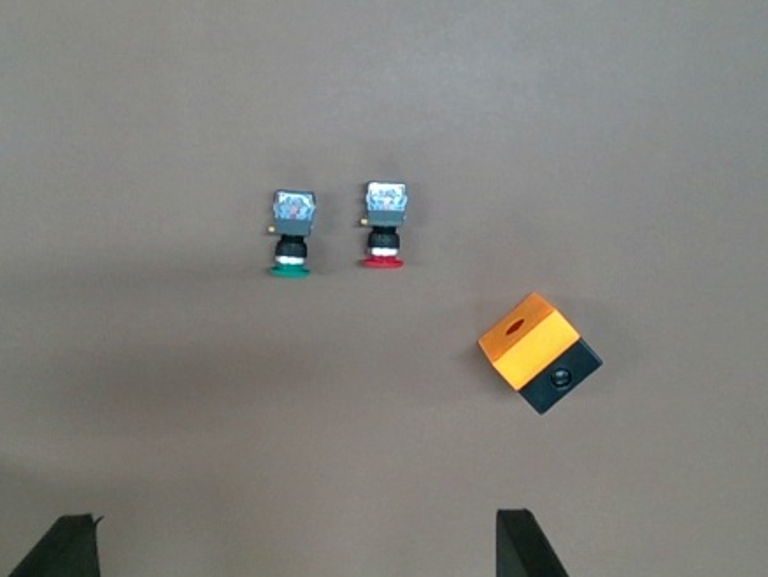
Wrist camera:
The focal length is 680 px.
Query: From the tips of the fingers, how far is it to the orange block? Give it in metres. Just the number.
Result: 0.45
